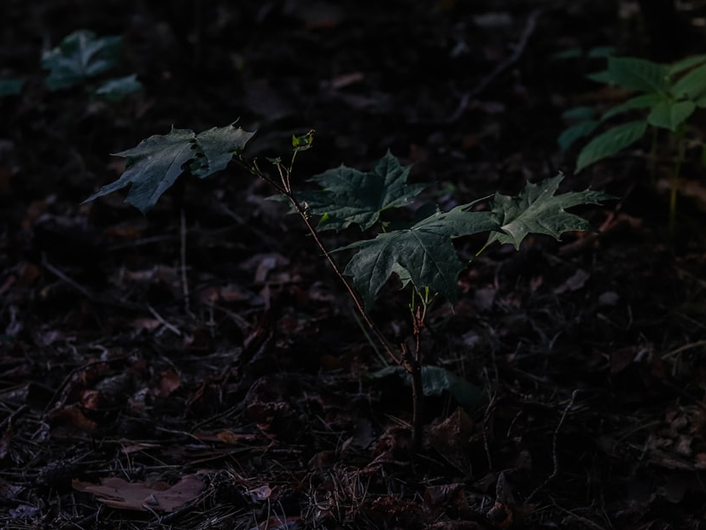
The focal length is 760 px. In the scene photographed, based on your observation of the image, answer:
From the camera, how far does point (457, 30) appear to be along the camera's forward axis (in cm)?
395

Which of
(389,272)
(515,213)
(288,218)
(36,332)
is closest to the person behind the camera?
(389,272)

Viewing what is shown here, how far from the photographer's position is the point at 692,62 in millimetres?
2495

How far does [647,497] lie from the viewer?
71.0 inches

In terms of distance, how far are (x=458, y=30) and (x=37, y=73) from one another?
88.2 inches

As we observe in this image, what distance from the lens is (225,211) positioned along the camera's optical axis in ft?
9.72

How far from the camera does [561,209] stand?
5.29 feet

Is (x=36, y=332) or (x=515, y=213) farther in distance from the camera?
(x=36, y=332)

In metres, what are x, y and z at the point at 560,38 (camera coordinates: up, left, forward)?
(1.14, -1.05, 3.78)

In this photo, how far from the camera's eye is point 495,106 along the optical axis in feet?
11.2

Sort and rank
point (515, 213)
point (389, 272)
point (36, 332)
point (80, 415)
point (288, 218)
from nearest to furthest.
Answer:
point (389, 272) < point (515, 213) < point (80, 415) < point (36, 332) < point (288, 218)

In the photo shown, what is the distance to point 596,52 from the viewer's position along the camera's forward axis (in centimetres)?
311

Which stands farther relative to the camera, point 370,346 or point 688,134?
point 688,134

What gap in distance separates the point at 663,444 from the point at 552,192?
0.76m

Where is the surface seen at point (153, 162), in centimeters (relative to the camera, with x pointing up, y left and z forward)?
(20, 39, 150)

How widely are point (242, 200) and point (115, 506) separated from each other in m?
1.53

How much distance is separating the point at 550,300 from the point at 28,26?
11.8ft

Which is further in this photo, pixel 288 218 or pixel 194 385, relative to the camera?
pixel 288 218

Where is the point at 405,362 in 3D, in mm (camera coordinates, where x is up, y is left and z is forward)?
(-233, -126, 1798)

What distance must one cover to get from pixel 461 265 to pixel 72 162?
2.47 metres

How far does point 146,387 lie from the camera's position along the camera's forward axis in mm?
2168

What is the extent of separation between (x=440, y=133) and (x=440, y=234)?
195cm

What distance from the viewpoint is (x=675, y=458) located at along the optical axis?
1.89 metres
